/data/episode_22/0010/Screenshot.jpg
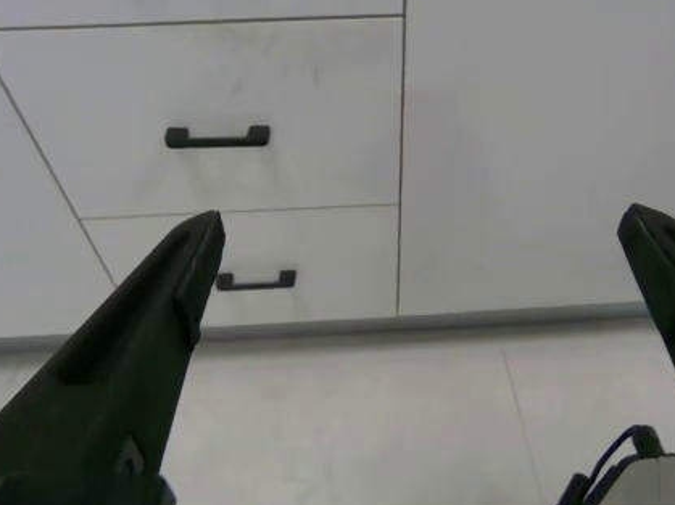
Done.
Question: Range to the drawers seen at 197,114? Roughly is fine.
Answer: 0.53 metres

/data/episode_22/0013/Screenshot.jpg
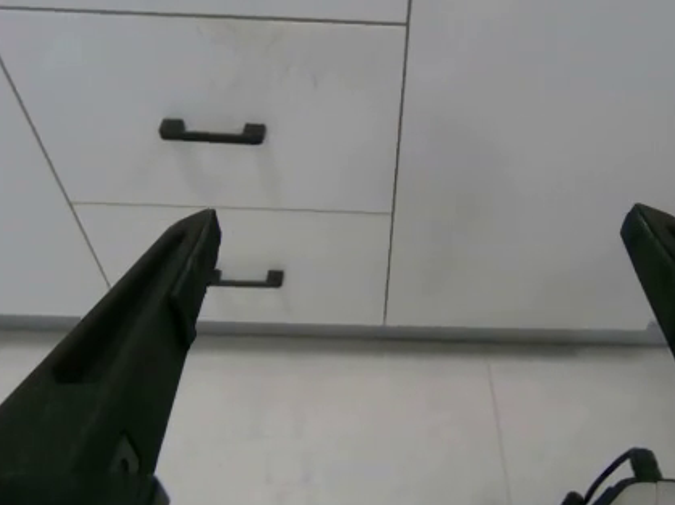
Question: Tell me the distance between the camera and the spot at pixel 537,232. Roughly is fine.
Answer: 0.62 metres

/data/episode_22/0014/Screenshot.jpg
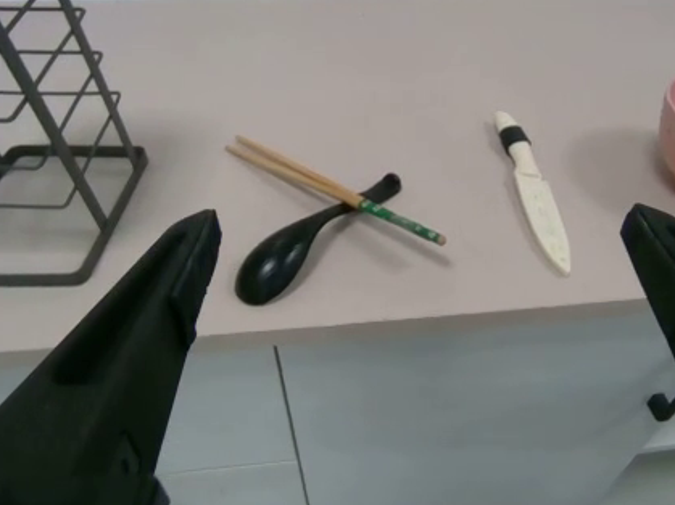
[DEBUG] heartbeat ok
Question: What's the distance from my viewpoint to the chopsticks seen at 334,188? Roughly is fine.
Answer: 0.41 metres

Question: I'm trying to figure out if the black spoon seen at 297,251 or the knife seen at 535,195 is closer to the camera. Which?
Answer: the black spoon

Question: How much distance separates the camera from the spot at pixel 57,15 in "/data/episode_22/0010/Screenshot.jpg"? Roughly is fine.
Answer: 0.47 metres

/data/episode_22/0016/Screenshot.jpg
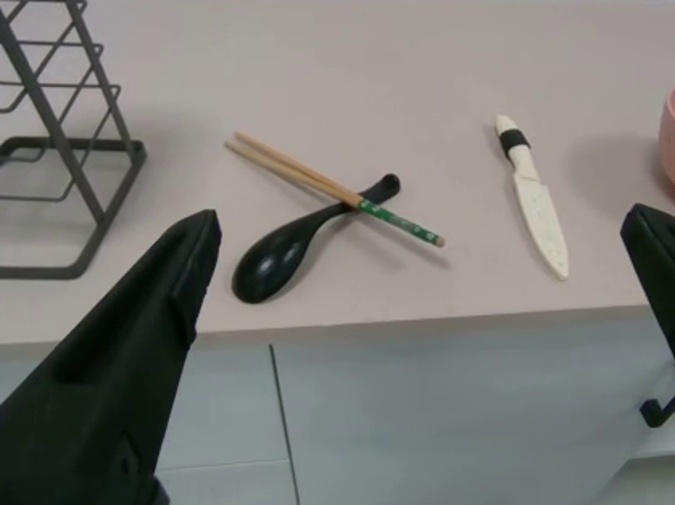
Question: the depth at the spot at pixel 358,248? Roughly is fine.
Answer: 0.39 metres

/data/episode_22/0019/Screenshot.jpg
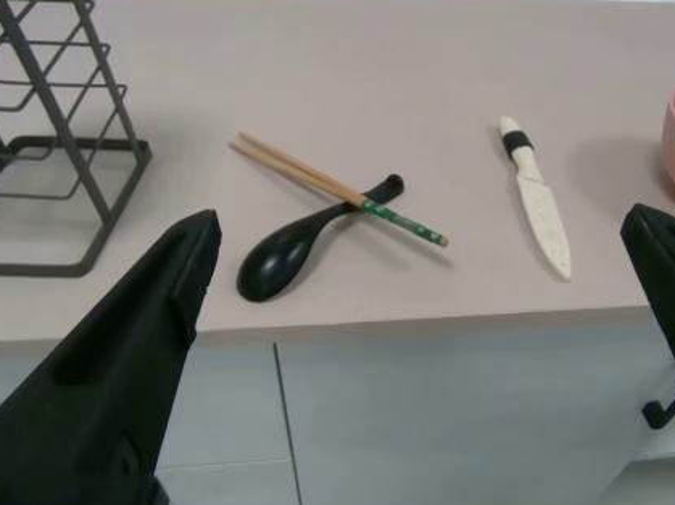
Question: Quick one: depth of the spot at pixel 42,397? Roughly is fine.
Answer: 0.08 metres

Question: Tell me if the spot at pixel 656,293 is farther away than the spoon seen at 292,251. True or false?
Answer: false

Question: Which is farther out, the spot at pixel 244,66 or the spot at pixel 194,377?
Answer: the spot at pixel 244,66

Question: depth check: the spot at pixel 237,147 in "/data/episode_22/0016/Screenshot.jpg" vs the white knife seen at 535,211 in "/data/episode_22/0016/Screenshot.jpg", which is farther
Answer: the spot at pixel 237,147 in "/data/episode_22/0016/Screenshot.jpg"

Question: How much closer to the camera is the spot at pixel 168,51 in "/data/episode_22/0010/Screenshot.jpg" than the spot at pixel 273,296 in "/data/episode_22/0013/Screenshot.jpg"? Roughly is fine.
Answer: 0.23 metres

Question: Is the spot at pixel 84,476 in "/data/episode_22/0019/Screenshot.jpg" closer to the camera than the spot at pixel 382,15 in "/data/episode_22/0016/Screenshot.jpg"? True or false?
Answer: true

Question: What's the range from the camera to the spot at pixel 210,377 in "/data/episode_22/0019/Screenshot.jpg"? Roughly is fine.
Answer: 0.40 metres

